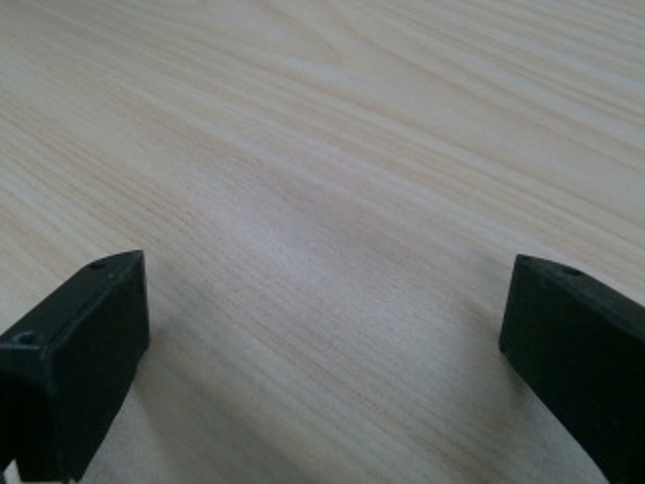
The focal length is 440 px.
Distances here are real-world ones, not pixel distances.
Q1. How much distance lies between pixel x=287, y=216 and pixel x=371, y=210, point to point?
A1. 0.023 meters

Q2. Pixel x=486, y=311 from pixel x=123, y=75, distance?
A2. 0.132 meters

Q3. Tell me the distance between the camera and pixel x=555, y=146.
A3. 0.138 meters

Q4. How much larger is the depth of pixel x=136, y=97 than that of pixel x=486, y=311?
A4. 0.026 meters

Q5. Which would the camera see as farther away: pixel x=287, y=216 or pixel x=123, y=75?
A5. Pixel x=123, y=75

Q6. What depth would a depth sensor at the camera report for pixel x=117, y=180?
A6. 0.120 meters

Q7. What's the depth to pixel x=371, y=210?
A7. 0.122 meters

Q8. How far is it from pixel x=136, y=97 over to pixel x=117, y=180?
A8. 0.033 meters

